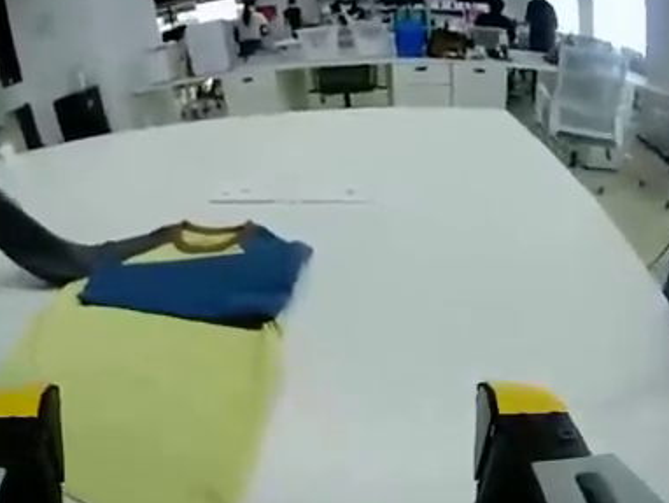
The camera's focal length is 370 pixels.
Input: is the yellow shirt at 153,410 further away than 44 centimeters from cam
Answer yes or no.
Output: No.
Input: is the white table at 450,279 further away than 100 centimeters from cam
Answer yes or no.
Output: No.
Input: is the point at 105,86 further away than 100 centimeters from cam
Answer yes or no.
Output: Yes.
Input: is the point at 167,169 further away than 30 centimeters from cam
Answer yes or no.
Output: Yes.
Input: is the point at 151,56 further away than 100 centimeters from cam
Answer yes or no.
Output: Yes.
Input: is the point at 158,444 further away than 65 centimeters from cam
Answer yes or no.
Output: No.
